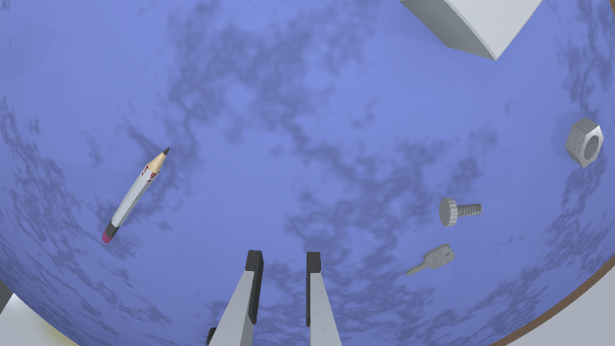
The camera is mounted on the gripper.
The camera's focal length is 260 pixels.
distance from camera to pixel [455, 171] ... 15 cm.
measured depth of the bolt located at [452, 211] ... 15 cm.
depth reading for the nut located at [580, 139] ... 12 cm.
